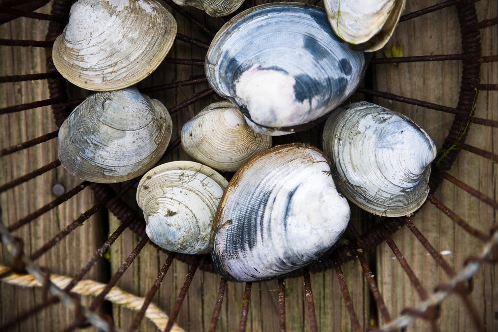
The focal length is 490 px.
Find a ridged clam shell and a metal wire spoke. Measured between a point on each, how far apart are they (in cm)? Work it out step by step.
Ridged clam shell: at (278, 215), depth: about 28.3 cm
Metal wire spoke: at (80, 221), depth: about 29.4 cm
Difference in the image plane: about 11.7 cm
Depth difference = 29.4 - 28.3 = 1.1 cm
Total distance = sqrt(difference in the image plane^2 + depth difference^2) = sqrt(11.7^2 + 1.1^2) = 11.8 cm
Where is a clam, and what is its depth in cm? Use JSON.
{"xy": [283, 67], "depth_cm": 27.1}
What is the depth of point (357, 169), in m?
0.292
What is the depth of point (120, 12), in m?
0.293
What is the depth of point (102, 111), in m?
0.296
